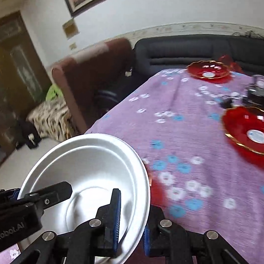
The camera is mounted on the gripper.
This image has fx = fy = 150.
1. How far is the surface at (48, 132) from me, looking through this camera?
188.5 centimetres
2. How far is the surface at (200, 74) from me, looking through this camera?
50.4 centimetres
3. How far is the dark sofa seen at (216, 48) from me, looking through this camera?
102.7 centimetres
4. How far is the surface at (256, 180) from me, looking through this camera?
16.3 centimetres
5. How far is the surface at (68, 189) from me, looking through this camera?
13.4 centimetres
